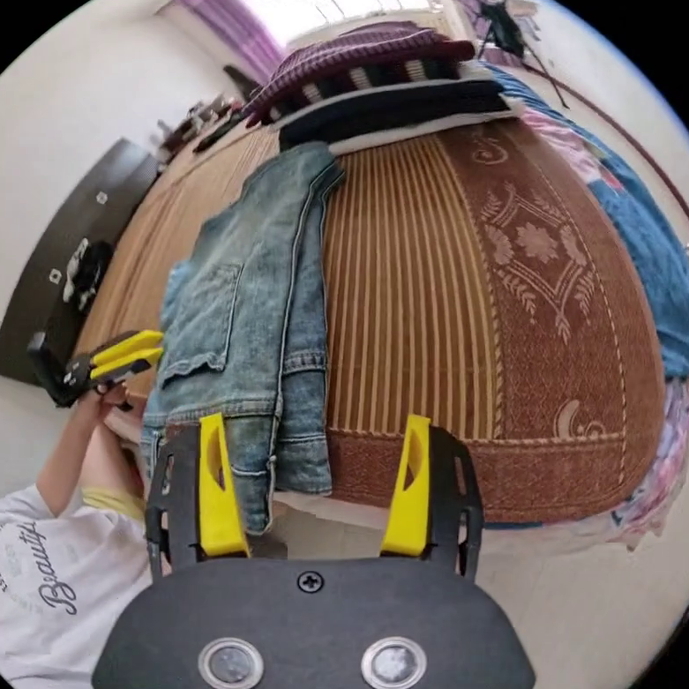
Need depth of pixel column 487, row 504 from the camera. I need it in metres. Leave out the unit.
0.213
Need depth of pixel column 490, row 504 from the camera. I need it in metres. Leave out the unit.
0.212
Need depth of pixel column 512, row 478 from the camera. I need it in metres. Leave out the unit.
0.213
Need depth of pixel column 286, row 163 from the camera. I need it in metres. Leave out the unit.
0.425
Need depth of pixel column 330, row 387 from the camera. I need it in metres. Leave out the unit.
0.328
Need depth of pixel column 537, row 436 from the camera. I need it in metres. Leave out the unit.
0.220
